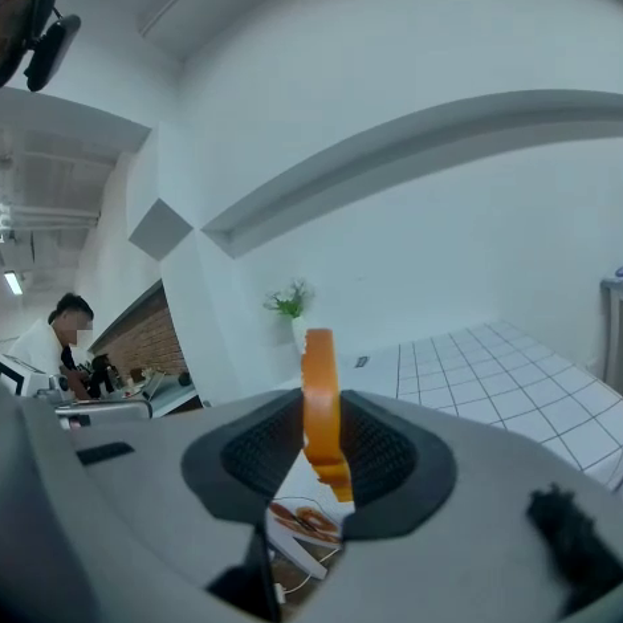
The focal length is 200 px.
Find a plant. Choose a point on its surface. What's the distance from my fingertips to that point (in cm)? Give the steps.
Where the fingertips would meet: at (311, 380), depth: about 10.7 cm
Plant: at (290, 302), depth: about 75.8 cm
Ahead = object depth - fingertip depth = 75.8 - 10.7 = 65.1 cm
Right of the fingertips: about -11.9 cm
Down from the fingertips: about 0.8 cm
Straight-line distance = sqrt(ahead^2 + right^2 + down^2) = sqrt(65.1^2 + (-11.9)^2 + 0.8^2) = 66.2 cm
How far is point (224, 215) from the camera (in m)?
0.805
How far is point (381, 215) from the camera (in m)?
0.706
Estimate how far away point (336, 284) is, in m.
0.793
